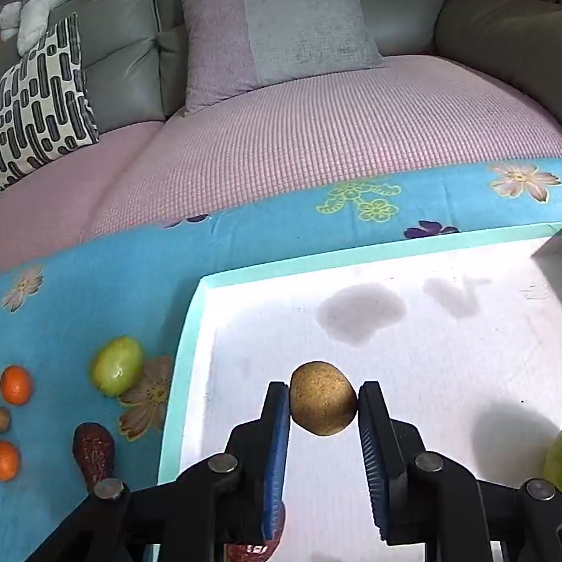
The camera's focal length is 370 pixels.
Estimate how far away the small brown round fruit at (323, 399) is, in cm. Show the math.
True size ≈ 2.5 cm
Edges: (323, 361), (323, 436)
Apparent size = 436 - 361 = 75 px
Distance from the camera = focal length * true size / apparent size = 370 * 2.5 / 75 = 12.3 cm
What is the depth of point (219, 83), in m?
0.62
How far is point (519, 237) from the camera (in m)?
0.25
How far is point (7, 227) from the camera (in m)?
0.54
